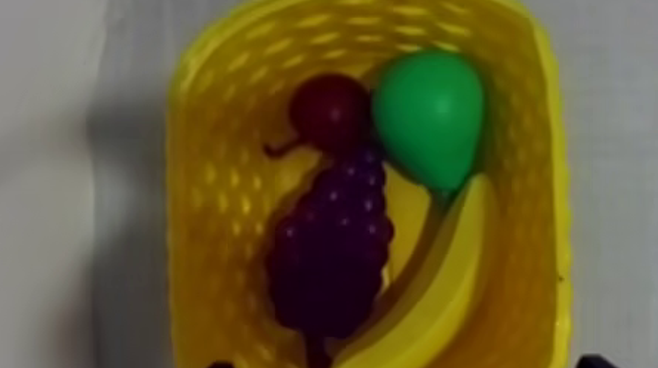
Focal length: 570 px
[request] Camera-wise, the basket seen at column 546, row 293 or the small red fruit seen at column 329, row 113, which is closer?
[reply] the basket
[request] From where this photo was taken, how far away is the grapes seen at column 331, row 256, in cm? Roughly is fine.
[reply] 32 cm
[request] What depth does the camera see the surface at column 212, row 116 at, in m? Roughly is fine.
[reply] 0.30 m
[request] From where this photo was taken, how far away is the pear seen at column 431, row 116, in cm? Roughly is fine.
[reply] 29 cm
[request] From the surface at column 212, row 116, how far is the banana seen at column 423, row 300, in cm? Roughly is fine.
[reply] 15 cm
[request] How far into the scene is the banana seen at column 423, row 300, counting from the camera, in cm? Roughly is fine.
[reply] 30 cm
